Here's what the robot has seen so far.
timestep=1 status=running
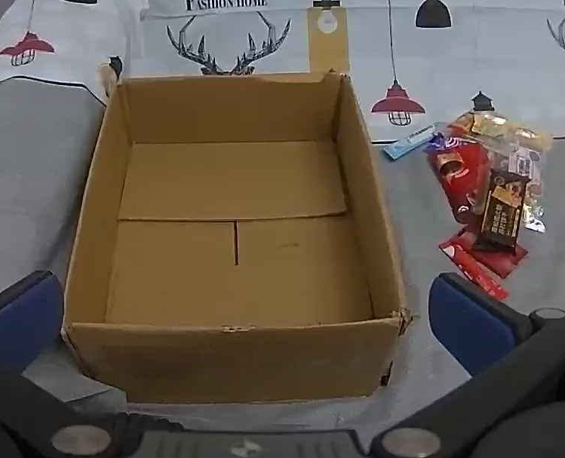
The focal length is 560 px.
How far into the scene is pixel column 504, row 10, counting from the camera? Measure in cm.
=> 80.3
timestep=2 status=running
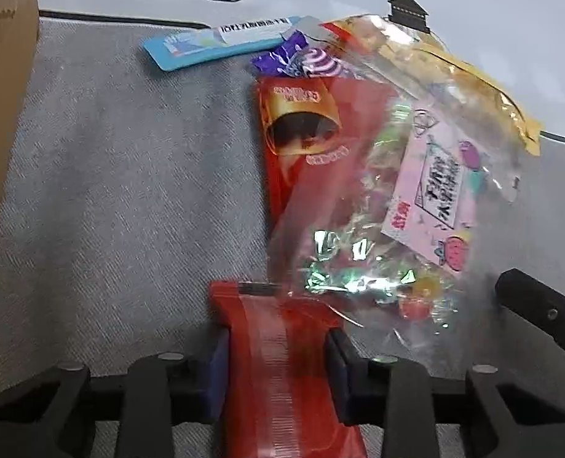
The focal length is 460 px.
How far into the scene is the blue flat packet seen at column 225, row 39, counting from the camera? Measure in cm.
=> 23.4
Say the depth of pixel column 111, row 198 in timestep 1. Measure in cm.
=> 61.2
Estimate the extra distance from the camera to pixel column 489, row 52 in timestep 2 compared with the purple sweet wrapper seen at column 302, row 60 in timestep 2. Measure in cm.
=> 9.3
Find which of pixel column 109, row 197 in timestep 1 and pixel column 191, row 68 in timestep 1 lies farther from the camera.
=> pixel column 191, row 68 in timestep 1
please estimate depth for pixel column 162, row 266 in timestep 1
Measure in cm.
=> 60.7
